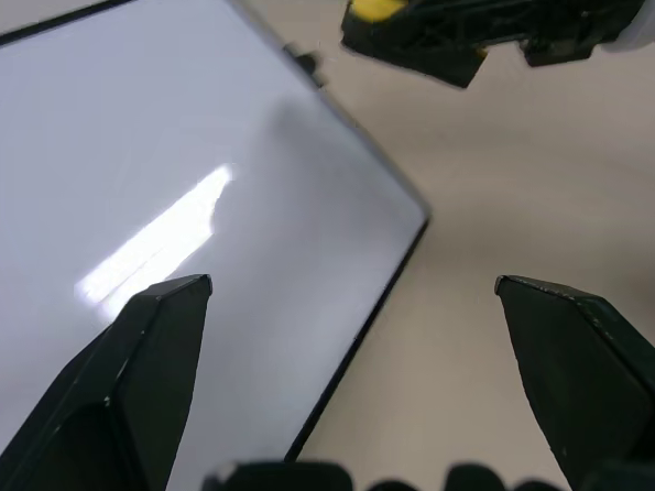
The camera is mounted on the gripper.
- Can you tell how far point (637, 14) is from the camera in metres? Tell me briefly.
- 0.169 m or so.
- Is point (279, 46) or point (190, 374) the nearer one? Tell me briefly.
- The closer one is point (190, 374).
- how far is point (637, 14) from point (190, 374) in real life
Report lengths in metres. Tell me briefly.
- approx 0.205 m
- Please give distance of point (372, 173) from point (111, 244). Report lengths in metres. Tell me briefly.
- The distance is about 0.158 m.
- the depth at point (111, 244) in metres? Tell me briefly.
- Point (111, 244) sits about 0.169 m away.
- How far into the scene is point (140, 250), counting from the camera in metres? Tell me briefly.
- It's about 0.174 m away.
